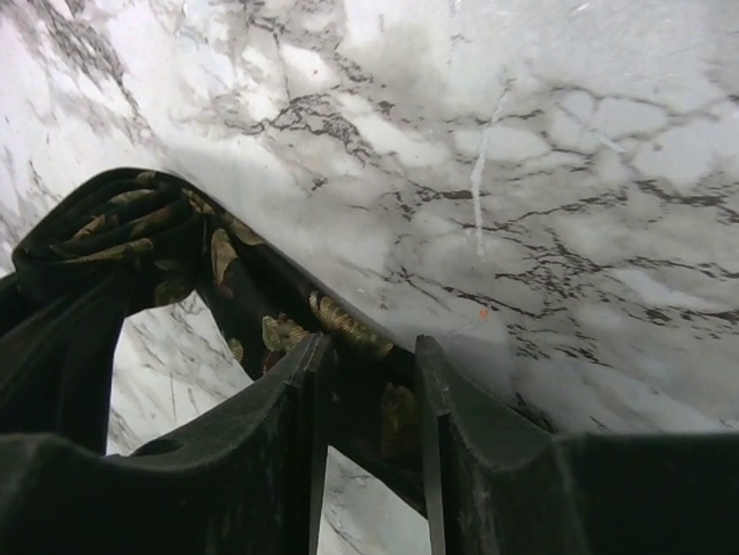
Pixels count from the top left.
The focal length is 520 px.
distance camera to point 474,71:
123 millimeters
estimated depth of point 354,482:
198 millimeters
point 216,298 distance to camera:
194 millimeters
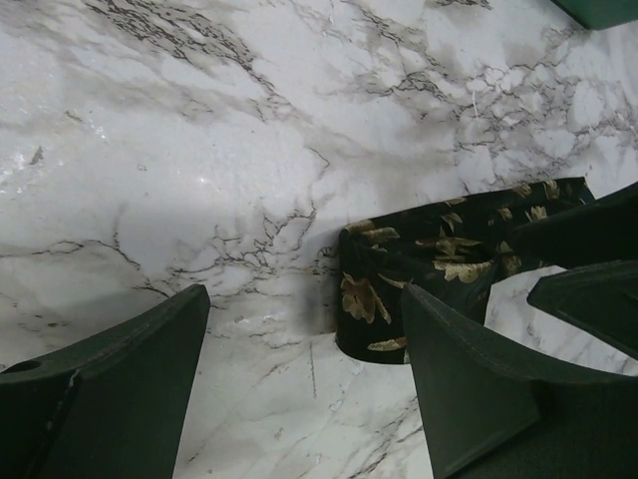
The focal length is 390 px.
distance camera to point 513,333:
327 millimeters
estimated depth of point 199,327:
139 millimeters
point 175,329 distance to camera:
116 millimeters
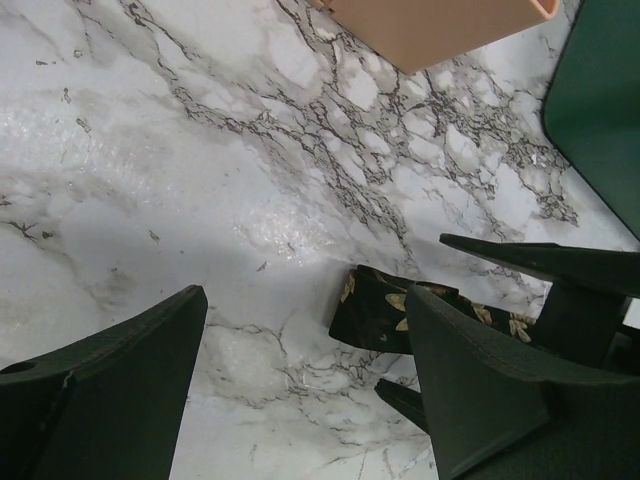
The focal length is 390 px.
distance camera to point 396,269:
254 millimeters
estimated depth of point 83,76:
161 millimeters
point 41,105 distance to camera:
155 millimeters
